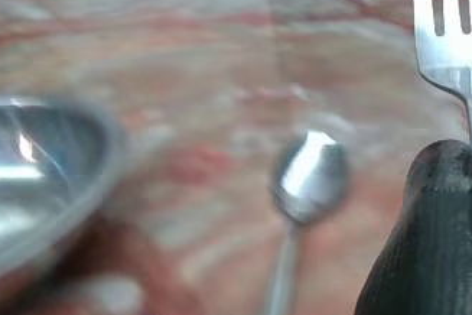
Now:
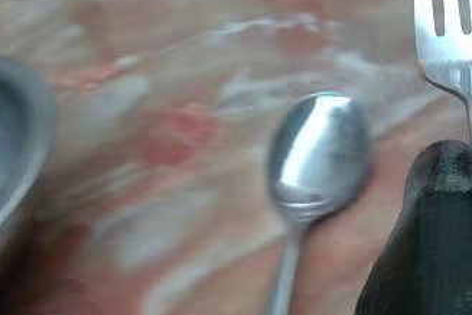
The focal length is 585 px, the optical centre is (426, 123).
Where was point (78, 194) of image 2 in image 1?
[124, 202]
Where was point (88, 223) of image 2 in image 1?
[134, 220]
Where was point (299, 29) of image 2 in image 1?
[292, 97]
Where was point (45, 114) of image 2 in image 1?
[118, 134]
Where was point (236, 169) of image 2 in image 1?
[245, 188]
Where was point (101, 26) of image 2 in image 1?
[130, 89]
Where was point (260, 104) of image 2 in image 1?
[263, 147]
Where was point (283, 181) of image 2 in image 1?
[285, 191]
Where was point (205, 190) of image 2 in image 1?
[223, 200]
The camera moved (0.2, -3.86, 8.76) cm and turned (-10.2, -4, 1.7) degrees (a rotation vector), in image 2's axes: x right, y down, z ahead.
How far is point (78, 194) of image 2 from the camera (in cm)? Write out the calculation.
Match in image 1: (124, 202)
Lens distortion: small
Corrected for the turn = (124, 202) rotated by (10.2, 4, -1.7) degrees = (177, 104)
Shift in x = 177 - 78 = 99 px
Pixels from centre = 177 - 426 = -249 px
Depth = (focal length × move right - pixels from centre × move ahead) / shift = (585 × 0.2 - (-249) × 8.76) / 99 = (117 - (-2181.24)) / 99 = 2298.24 / 99 = 23.2 cm
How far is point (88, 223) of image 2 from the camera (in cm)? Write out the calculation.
Match in image 1: (134, 220)
Lens distortion: small
Corrected for the turn = (134, 220) rotated by (10.2, 4, -1.7) degrees = (188, 121)
Shift in y = 121 - 223 = -102 px
Pixels from centre = 121 - 123 = -2 px
Depth = (focal length × move down - pixels from centre × move ahead) / shift = (585 × (-3.86) - (-2) × 8.76) / (-102) = (-2258.1 - (-17.52)) / (-102) = -2240.58 / (-102) = 22.0 cm
